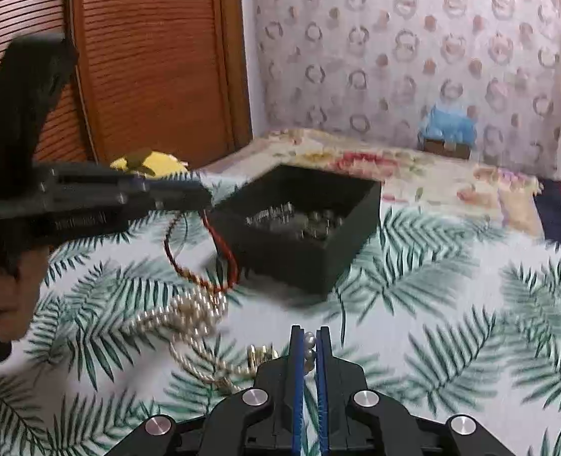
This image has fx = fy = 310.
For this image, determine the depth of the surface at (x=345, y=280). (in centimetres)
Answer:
27.1 cm
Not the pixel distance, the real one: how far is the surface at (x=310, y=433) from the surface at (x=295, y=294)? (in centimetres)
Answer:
12.4 cm
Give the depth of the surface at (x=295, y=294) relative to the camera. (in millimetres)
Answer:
264 mm
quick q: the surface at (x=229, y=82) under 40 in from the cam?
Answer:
Nope
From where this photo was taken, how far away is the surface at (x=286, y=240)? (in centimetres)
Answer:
24.2 cm
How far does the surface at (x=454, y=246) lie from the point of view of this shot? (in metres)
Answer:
0.291 m
